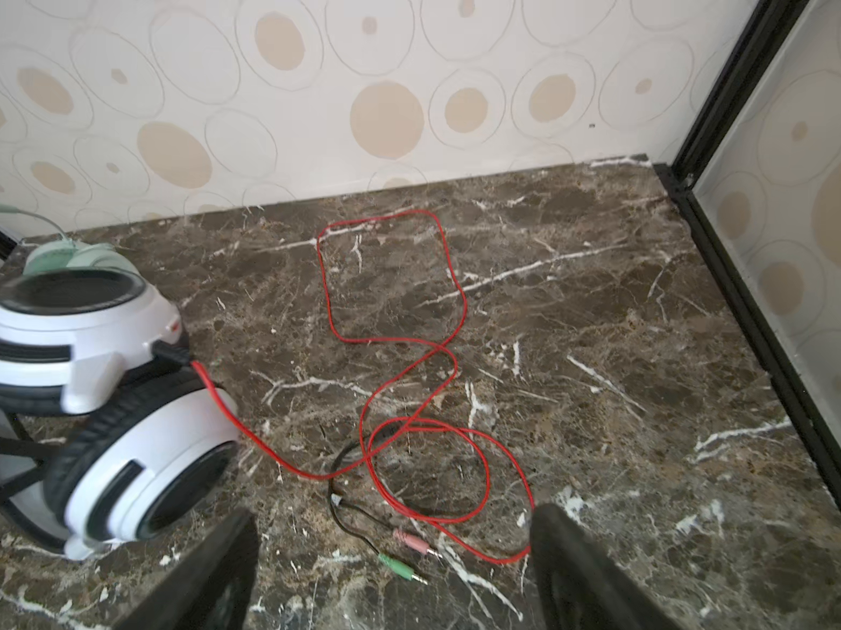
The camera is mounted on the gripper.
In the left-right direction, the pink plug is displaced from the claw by 1.5 cm right.
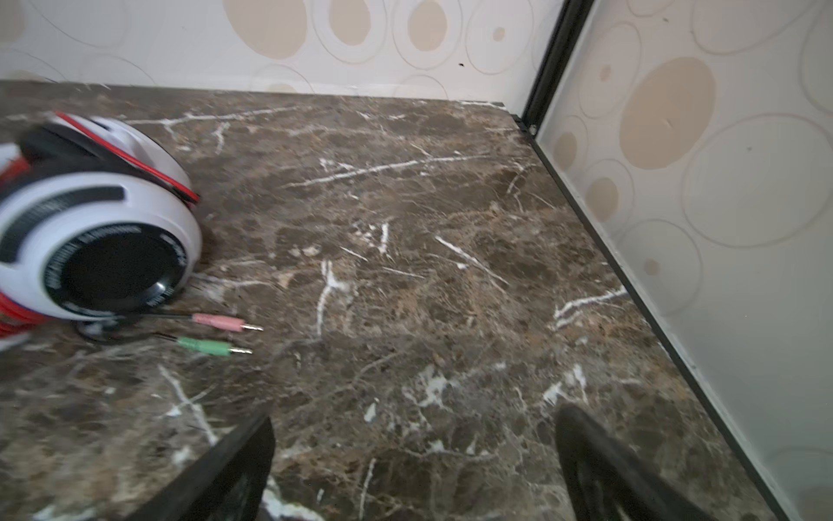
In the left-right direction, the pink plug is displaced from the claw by 14.5 cm left.
